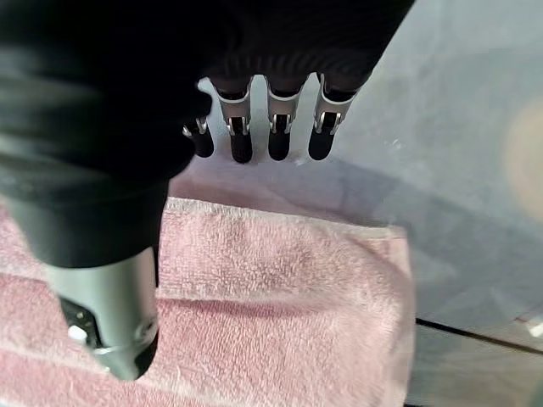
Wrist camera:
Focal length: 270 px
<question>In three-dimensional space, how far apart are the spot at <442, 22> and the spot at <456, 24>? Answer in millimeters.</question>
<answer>9mm</answer>
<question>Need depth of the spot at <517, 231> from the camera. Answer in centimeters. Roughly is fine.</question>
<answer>25cm</answer>
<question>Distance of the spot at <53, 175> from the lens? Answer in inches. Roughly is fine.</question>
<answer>2in</answer>
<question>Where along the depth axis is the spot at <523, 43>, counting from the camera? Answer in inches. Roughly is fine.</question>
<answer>6in</answer>
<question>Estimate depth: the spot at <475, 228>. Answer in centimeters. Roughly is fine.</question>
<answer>26cm</answer>
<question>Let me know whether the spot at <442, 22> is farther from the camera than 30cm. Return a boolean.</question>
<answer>false</answer>
